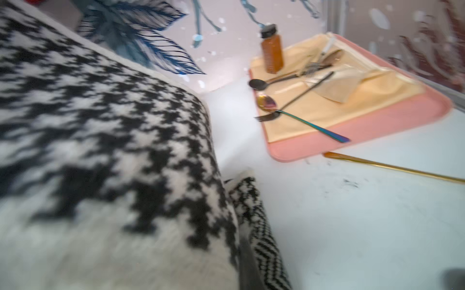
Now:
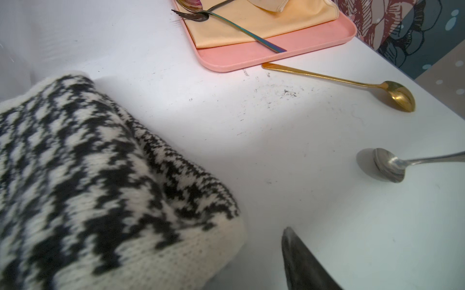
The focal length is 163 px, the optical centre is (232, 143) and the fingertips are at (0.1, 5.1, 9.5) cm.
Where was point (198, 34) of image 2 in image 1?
[270, 131]
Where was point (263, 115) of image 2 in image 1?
[319, 205]
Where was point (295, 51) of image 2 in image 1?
[361, 138]
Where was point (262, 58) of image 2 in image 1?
[322, 147]
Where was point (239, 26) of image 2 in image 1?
[304, 120]
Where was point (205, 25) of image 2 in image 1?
[277, 122]
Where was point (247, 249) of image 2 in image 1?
out of view
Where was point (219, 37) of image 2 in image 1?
[285, 133]
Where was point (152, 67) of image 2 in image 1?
[237, 159]
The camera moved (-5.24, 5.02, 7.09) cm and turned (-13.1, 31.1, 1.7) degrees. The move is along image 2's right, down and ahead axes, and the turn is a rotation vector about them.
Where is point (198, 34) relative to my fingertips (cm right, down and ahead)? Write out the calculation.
Match in image 1: (270, 131)
Lens distortion: small, but non-square pixels can throw off triangulation
Depth by eye ≈ 23.2 cm
Right of the camera ≈ -4.8 cm
Down from the camera ≈ -14.6 cm
From the fingertips = (right, down, depth) − fingertips = (-4.8, -14.6, 23.2) − (0.1, 5.1, 9.5) = (-4.9, -19.7, 13.7) cm
If I closed now, would that point be between the fingertips? no
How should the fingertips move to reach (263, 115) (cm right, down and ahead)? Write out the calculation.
Match in image 1: (319, 205)
Lens distortion: small, but non-square pixels can throw off triangulation
Depth by eye ≈ 19.2 cm
Right of the camera ≈ 3.7 cm
Down from the camera ≈ -3.1 cm
From the fingertips = (right, down, depth) − fingertips = (3.7, -3.1, 19.2) − (0.1, 5.1, 9.5) = (3.6, -8.2, 9.7) cm
If I closed now, would that point be between the fingertips? no
